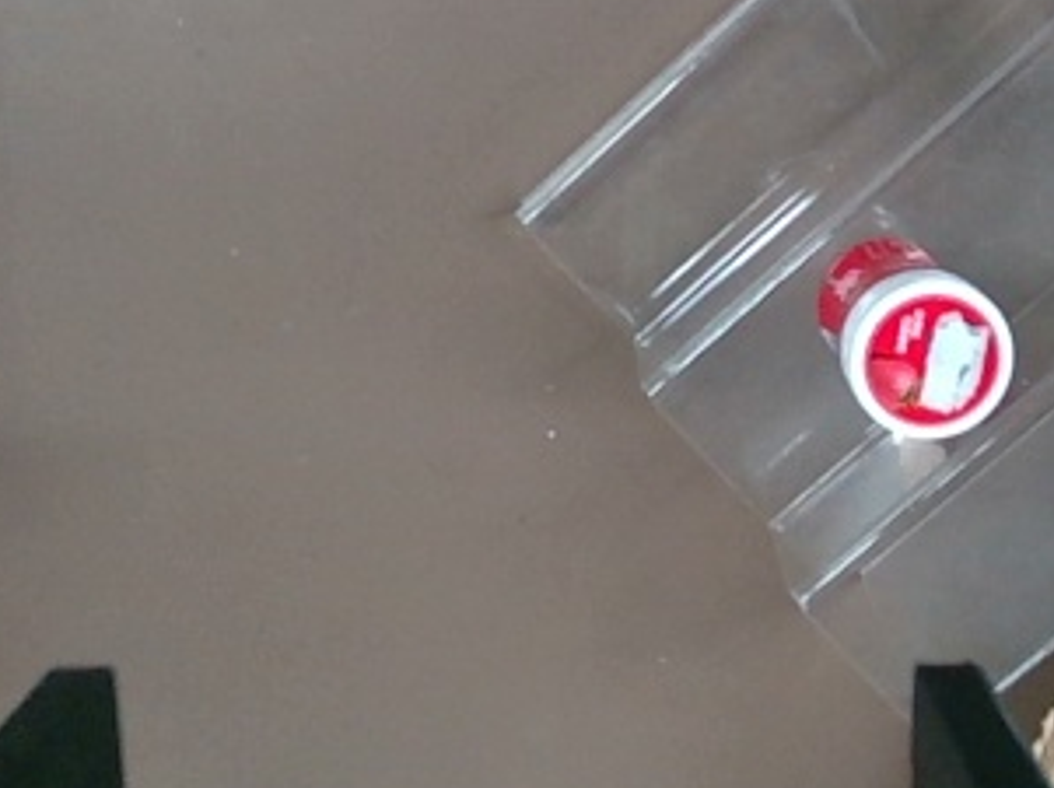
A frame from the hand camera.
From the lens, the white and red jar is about 41.2 cm away.
